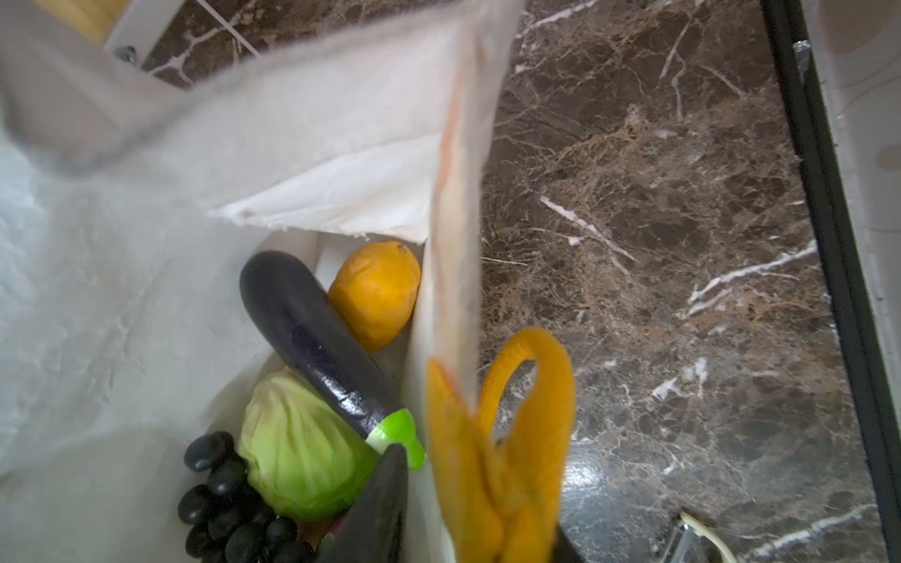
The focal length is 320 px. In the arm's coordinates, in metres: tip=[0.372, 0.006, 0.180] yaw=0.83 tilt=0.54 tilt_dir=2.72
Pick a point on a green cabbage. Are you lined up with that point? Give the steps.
Green cabbage: at (311, 460)
Where the gripper would land: (483, 353)
Offset right in the picture: about -0.067 m
Offset up in the picture: about -0.023 m
Picture right, in the arm's axes = (cos(yaw), sin(yaw)) = (cos(0.83), sin(0.83)) = (0.675, 0.738)
Picture up, in the arm's axes = (-sin(yaw), cos(yaw)) = (-0.738, 0.675)
Move = offset right * picture right + offset up * picture up = -0.067 * (0.675, 0.738) + (-0.023) * (-0.738, 0.675) = (-0.028, -0.065) m
Target = tip + move = (0.372, 0.006) + (-0.028, -0.065) = (0.344, -0.059) m
Length of the move = sqrt((-0.028)^2 + (-0.065)^2) = 0.071 m
Lined up (within 0.02 m)? 0.071 >= 0.02, so no
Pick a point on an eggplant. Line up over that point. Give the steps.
Eggplant: at (292, 311)
Where the gripper would land: (483, 353)
Offset right in the picture: about -0.070 m
Offset up in the picture: about 0.039 m
Picture right, in the arm's axes = (cos(yaw), sin(yaw)) = (cos(0.83), sin(0.83)) = (0.675, 0.738)
Picture up, in the arm's axes = (-sin(yaw), cos(yaw)) = (-0.738, 0.675)
Move = offset right * picture right + offset up * picture up = -0.070 * (0.675, 0.738) + 0.039 * (-0.738, 0.675) = (-0.076, -0.025) m
Target = tip + move = (0.372, 0.006) + (-0.076, -0.025) = (0.296, -0.019) m
Length of the move = sqrt((-0.076)^2 + (-0.025)^2) = 0.080 m
Lined up before moving (within 0.02 m)? 0.080 >= 0.02, so no
